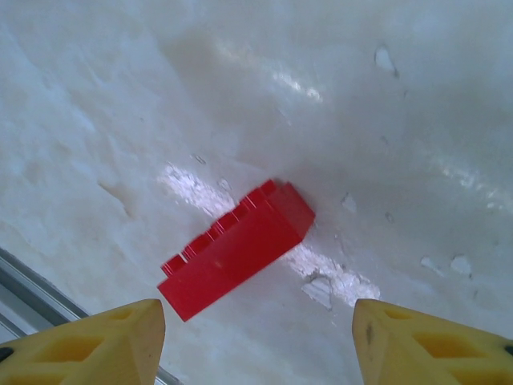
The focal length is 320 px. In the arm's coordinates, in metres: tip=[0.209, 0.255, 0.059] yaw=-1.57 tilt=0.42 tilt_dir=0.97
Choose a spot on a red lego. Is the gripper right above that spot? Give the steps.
Red lego: at (236, 245)
Going straight down, the gripper lands at: (297, 252)
Offset right in the image ≈ -0.015 m
Offset up in the image ≈ 0.013 m
Image right, in the arm's axes = (cos(yaw), sin(yaw)) = (cos(-1.57), sin(-1.57)) = (0.001, -1.000)
Image up, in the arm's axes = (-sin(yaw), cos(yaw)) = (1.000, 0.001)
Move = offset right × image right + offset up × image up = -0.015 × (0.001, -1.000) + 0.013 × (1.000, 0.001) = (0.013, 0.015) m
Target = tip + move = (0.209, 0.255) + (0.013, 0.015) = (0.222, 0.270) m
Distance to move = √(0.013² + 0.015²) = 0.01985 m
Lined up (within 0.02 m)? 0.01985 < 0.02, so yes
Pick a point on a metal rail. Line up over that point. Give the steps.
Metal rail: at (32, 285)
Going straight down, the gripper lands at: (297, 252)
Offset right in the image ≈ -0.172 m
Offset up in the image ≈ -0.046 m
Image right, in the arm's axes = (cos(yaw), sin(yaw)) = (cos(-1.57), sin(-1.57)) = (0.001, -1.000)
Image up, in the arm's axes = (-sin(yaw), cos(yaw)) = (1.000, 0.001)
Move = offset right × image right + offset up × image up = -0.172 × (0.001, -1.000) + (-0.046) × (1.000, 0.001) = (-0.046, 0.172) m
Target = tip + move = (0.209, 0.255) + (-0.046, 0.172) = (0.163, 0.427) m
Distance to move = √((-0.046)² + 0.172²) = 0.178 m
Lined up before moving (within 0.02 m)? 0.178 ≥ 0.02, so no
